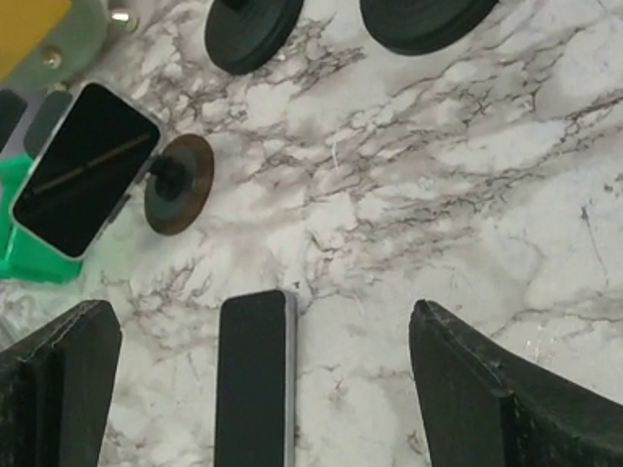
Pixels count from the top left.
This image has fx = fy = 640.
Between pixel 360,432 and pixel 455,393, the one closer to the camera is pixel 455,393.
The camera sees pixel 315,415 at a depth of 15.8 in.
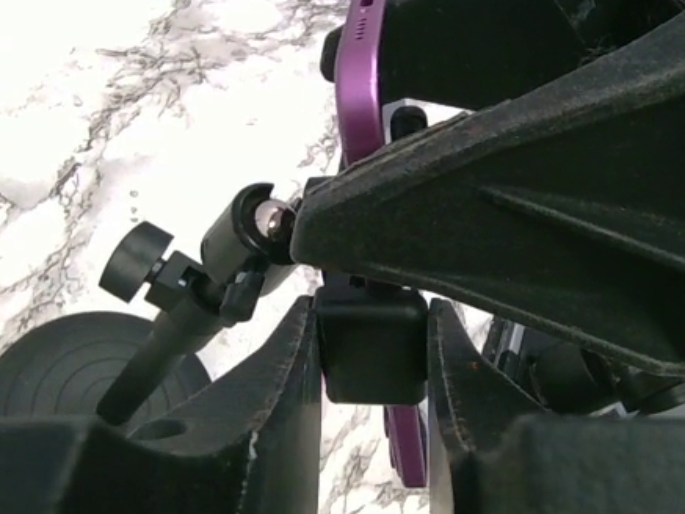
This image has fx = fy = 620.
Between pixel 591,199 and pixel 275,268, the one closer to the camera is pixel 591,199.
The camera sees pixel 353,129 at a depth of 4.3 in.
